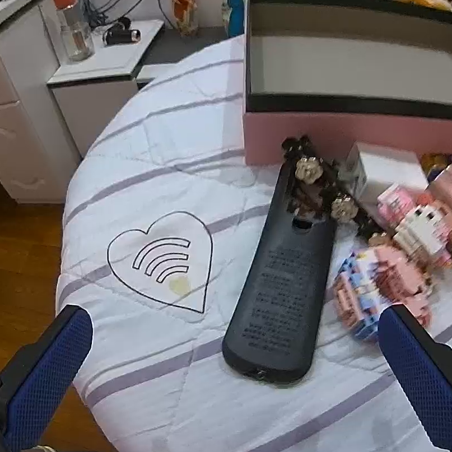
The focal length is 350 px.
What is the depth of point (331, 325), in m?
0.168
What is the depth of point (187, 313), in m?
0.177
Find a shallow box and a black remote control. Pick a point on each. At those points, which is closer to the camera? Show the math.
Shallow box: pixel (338, 68), depth ≈ 31.9 cm
Black remote control: pixel (273, 329), depth ≈ 16.0 cm
Comparison: 16.0 < 31.9
Closer to the camera: black remote control
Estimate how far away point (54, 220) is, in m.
1.132
